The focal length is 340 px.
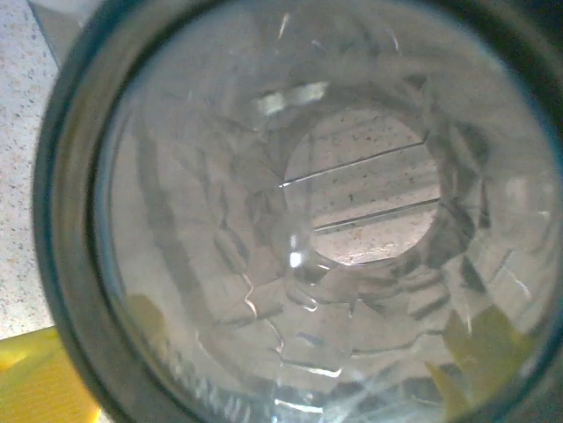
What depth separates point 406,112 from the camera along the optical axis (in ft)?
0.581

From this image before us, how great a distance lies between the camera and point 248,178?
0.678ft

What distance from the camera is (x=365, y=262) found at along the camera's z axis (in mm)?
207

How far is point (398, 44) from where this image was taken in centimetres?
16.6

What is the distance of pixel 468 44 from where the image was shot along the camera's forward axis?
0.160 m

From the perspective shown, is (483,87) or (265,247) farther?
(265,247)

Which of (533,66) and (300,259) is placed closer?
(533,66)

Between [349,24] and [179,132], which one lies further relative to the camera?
[179,132]

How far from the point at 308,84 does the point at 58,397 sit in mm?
164

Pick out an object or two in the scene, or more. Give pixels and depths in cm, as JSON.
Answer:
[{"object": "grey cup", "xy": [220, 264], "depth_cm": 21.9}]

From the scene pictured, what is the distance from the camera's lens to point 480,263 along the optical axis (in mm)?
191

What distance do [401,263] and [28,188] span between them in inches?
10.55

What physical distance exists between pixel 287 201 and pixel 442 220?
8.8 centimetres

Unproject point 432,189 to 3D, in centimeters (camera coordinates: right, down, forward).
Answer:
(8.2, -1.2, 18.6)

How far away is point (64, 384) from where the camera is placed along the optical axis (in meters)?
0.075

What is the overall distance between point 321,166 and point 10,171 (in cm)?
23.0

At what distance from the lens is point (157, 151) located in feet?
0.682

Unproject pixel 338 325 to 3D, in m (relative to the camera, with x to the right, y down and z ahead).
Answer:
(0.036, 0.072, 0.216)
